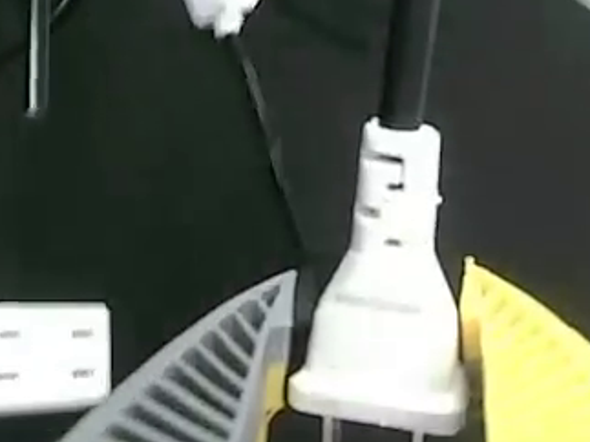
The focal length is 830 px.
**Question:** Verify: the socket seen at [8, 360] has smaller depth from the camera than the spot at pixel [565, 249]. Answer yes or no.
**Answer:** yes

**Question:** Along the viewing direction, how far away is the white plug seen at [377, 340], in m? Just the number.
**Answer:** 0.113

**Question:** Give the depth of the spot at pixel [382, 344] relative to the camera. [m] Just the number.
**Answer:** 0.113

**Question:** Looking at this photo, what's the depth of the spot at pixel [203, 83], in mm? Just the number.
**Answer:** 359

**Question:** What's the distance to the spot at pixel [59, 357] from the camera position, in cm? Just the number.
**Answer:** 27.4

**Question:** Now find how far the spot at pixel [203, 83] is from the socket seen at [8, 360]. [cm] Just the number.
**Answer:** 14.6

